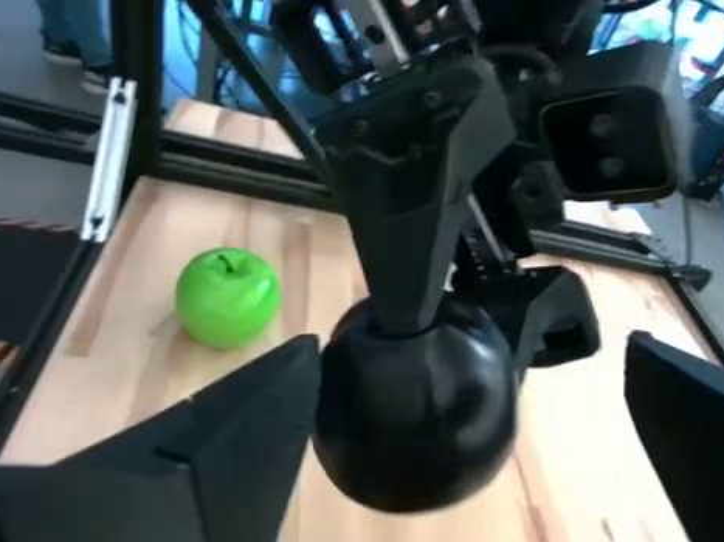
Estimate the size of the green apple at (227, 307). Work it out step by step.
Physical size ≈ 8.1 cm
Opposite edges: (227, 248), (227, 347)
Apparent size = 347 - 248 = 99 px
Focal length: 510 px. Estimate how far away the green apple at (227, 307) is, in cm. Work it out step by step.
Depth = focal length · physical size / apparent size = 510 · 8.1 / 99 = 41.7 cm
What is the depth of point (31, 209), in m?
0.51
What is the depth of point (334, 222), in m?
0.61
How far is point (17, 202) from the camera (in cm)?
51.7
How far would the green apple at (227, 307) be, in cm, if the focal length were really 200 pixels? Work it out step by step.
Depth = focal length · physical size / apparent size = 200 · 8.1 / 99 = 16.4 cm
